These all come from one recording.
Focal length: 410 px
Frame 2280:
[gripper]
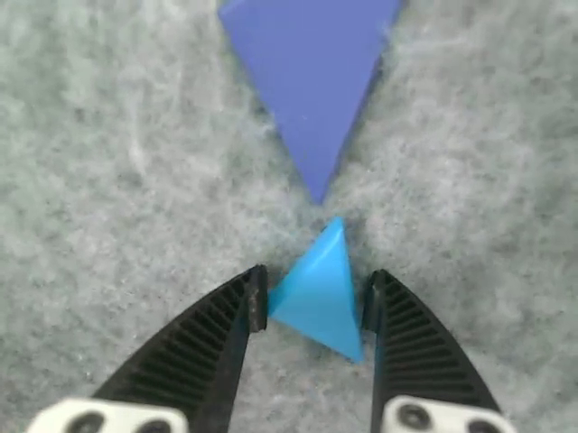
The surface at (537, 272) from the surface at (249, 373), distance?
Approximately 3.7 inches.
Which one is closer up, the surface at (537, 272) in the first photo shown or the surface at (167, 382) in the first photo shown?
The surface at (167, 382) in the first photo shown.
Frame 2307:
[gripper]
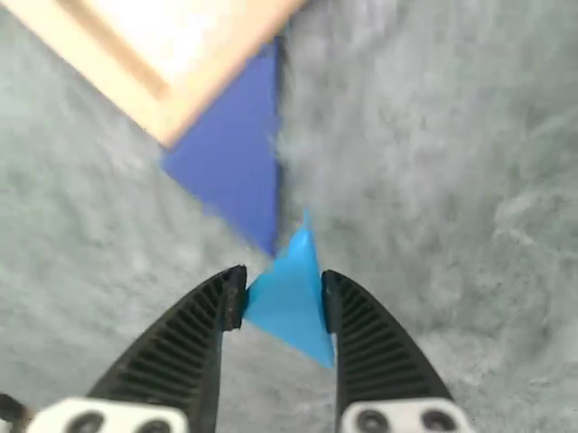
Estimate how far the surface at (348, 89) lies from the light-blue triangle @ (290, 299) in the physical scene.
Approximately 2.5 inches.
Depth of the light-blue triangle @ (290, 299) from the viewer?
Approximately 4.6 inches.
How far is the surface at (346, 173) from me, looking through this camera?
Approximately 5.2 inches.
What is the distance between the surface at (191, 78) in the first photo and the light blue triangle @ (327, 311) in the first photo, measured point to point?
Approximately 2.7 inches.
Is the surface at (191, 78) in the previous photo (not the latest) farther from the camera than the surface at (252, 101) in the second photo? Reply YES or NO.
NO.
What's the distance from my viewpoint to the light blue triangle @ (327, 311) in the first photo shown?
Approximately 4.3 inches.
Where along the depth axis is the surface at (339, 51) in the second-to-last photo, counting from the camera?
Approximately 3.3 inches.
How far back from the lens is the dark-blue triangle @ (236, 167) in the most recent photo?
Approximately 4.9 inches.
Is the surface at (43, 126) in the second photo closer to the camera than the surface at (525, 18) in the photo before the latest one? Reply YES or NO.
NO.
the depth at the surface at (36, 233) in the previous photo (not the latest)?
Approximately 4.4 inches.
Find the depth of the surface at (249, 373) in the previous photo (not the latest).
Approximately 5.3 inches.
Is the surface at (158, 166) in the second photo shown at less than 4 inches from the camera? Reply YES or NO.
NO.
